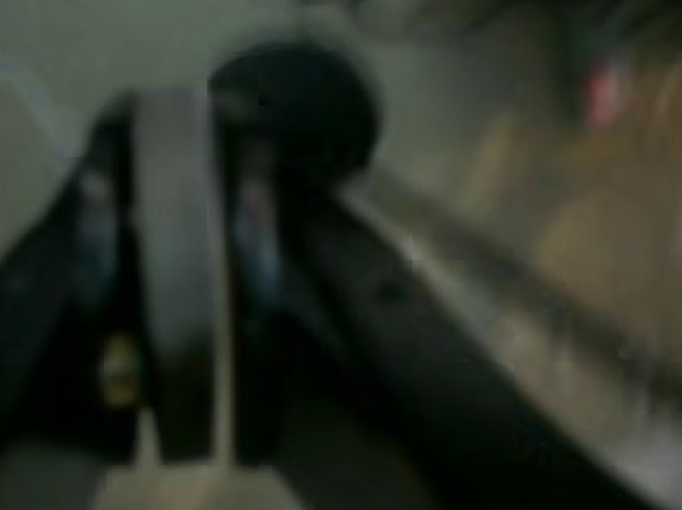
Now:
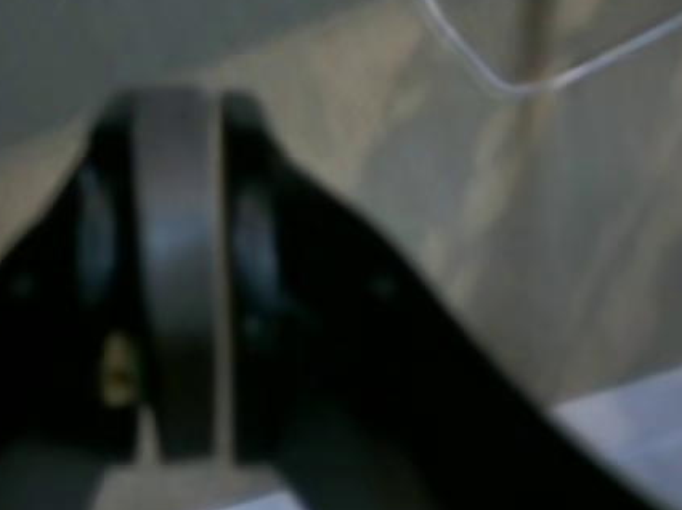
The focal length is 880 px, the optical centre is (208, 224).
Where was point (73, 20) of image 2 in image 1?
out of view
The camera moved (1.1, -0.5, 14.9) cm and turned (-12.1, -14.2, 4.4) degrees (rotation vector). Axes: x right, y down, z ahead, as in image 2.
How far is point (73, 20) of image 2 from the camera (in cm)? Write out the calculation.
Same point in image 1: out of view, so can't triangulate
Estimated depth: about 74.2 cm
